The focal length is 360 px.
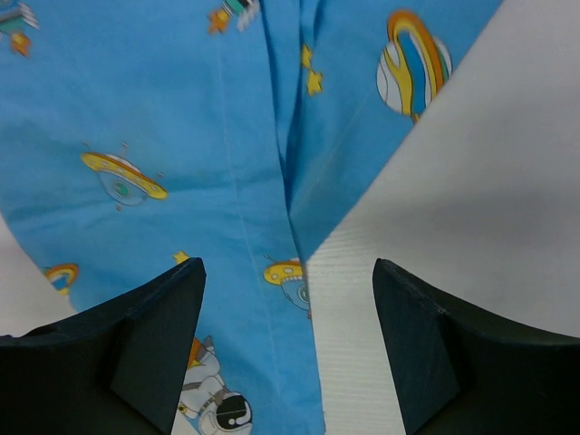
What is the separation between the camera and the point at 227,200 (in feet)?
0.732

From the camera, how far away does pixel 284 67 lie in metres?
0.191

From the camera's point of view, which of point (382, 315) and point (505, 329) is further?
point (382, 315)

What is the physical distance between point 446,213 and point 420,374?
0.114 m

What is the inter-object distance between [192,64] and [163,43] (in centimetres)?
2.3

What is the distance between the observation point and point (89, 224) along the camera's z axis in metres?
0.262

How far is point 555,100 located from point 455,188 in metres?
0.057

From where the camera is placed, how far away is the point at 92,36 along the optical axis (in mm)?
223

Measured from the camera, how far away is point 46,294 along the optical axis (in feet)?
0.985

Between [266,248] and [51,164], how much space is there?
17.4cm

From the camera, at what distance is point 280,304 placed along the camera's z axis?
9.12 inches

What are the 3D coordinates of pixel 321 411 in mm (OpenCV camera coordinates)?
(24, 134, 242)

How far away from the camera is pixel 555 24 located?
15.5 cm

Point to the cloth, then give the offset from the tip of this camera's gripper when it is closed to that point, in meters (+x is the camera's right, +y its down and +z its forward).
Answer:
(164, 119), offset (-0.077, -0.082, 0.074)

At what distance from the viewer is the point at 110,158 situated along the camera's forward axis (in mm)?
242

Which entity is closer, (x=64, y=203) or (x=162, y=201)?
(x=162, y=201)

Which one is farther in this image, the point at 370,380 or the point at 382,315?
the point at 370,380

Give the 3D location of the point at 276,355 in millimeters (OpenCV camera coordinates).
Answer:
(-7, 95, 242)
